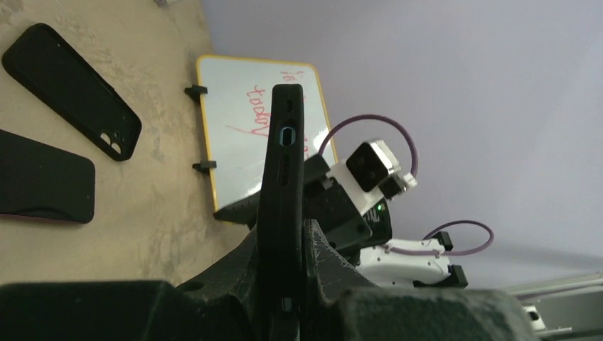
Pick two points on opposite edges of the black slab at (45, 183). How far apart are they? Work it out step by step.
True size ~ 6.9 cm
Edges: (41, 218), (50, 145)
Apparent size = sqrt((50 - 41)**2 + (218 - 145)**2) = 74 px
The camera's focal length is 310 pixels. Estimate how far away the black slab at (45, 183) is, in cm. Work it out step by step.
Distance from the camera = focal length * true size / apparent size = 310 * 6.9 / 74 = 28.9 cm
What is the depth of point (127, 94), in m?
0.42
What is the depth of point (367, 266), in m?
0.44
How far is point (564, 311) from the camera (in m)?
0.76
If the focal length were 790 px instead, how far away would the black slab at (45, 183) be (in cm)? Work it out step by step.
Distance from the camera = focal length * true size / apparent size = 790 * 6.9 / 74 = 73.7 cm
